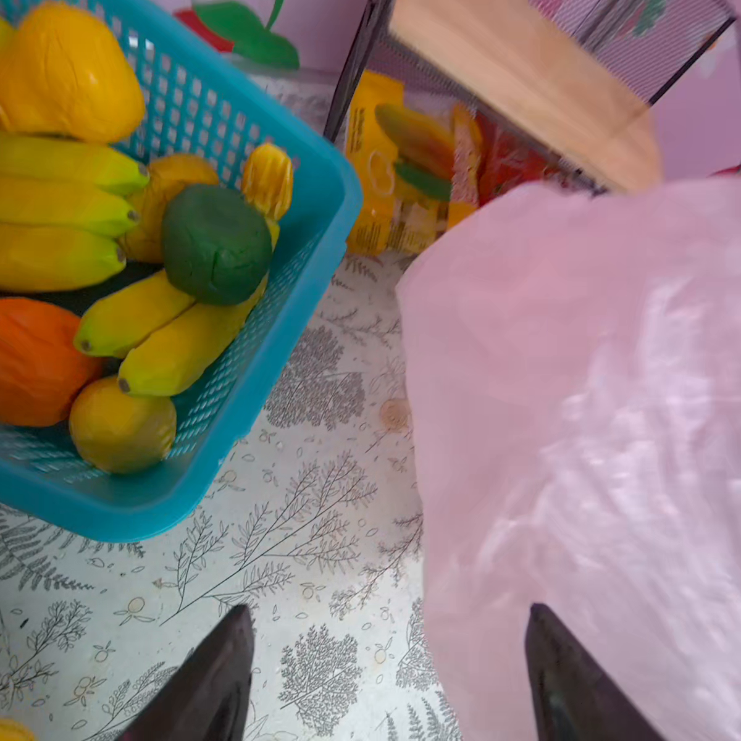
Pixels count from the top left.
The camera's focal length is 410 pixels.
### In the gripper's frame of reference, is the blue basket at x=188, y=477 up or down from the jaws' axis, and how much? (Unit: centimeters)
3.5 centimeters down

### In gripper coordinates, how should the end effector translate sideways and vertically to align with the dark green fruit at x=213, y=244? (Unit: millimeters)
103 millimeters left, 48 millimeters up

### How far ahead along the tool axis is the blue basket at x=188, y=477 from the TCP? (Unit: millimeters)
95 millimeters

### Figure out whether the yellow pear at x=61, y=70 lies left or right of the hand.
Left

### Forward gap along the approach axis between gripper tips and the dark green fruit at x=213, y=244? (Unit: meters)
0.194 meters

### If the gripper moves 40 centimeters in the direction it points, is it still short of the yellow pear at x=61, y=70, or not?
No

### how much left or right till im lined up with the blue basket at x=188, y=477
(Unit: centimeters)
9.4 centimeters left

